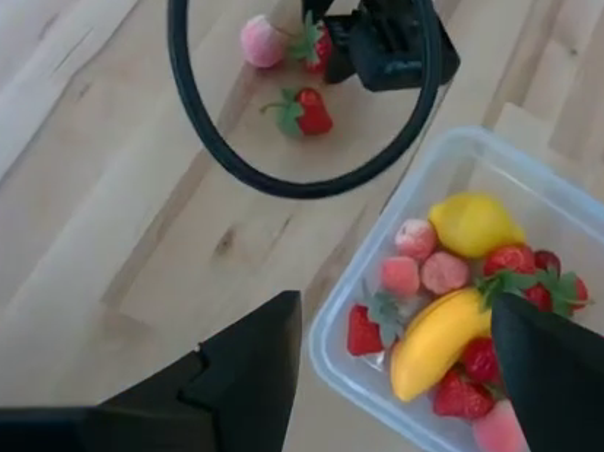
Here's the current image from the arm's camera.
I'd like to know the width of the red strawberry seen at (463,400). 3.0 centimetres
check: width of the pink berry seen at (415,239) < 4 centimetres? Yes
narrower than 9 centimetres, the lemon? Yes
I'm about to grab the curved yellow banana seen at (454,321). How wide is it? 3.4 centimetres
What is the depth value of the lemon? 29.5 centimetres
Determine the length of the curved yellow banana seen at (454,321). 7.4 centimetres
